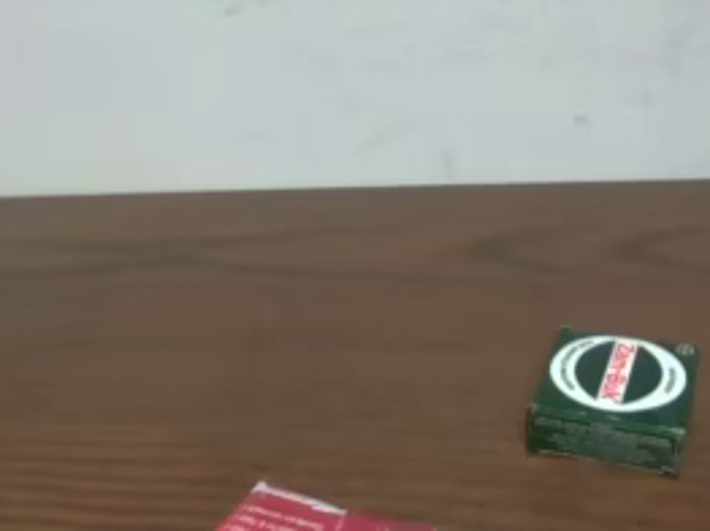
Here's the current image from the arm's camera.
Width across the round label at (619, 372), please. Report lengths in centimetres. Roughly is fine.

roughly 6 centimetres

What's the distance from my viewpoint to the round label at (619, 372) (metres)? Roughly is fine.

roughly 0.37 metres

